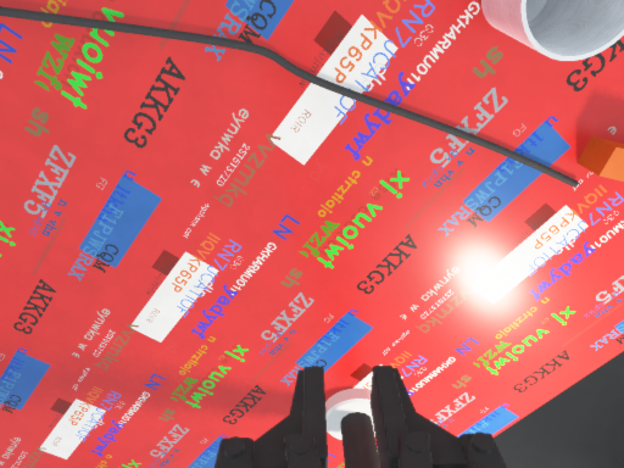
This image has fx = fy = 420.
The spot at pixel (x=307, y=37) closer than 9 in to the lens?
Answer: no
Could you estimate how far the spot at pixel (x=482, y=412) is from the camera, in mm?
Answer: approx. 601 mm
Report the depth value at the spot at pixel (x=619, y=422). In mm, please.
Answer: approx. 1717 mm
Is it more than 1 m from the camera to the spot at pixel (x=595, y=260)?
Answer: no
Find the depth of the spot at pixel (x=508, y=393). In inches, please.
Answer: approx. 22.9 in
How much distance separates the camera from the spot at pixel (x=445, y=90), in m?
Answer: approx. 0.378 m
